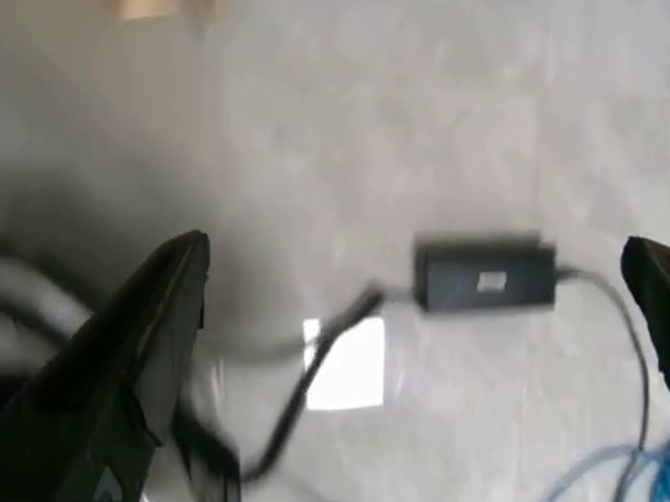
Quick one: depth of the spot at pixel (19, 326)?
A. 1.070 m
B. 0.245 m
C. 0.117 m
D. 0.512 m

D

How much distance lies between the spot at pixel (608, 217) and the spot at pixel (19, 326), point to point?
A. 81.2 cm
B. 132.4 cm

A

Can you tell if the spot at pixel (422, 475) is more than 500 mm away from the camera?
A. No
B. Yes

B

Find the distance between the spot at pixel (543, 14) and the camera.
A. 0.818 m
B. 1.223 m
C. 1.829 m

A

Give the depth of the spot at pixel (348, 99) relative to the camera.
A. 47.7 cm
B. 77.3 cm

B

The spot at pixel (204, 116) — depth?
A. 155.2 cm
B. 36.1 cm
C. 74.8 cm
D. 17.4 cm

C

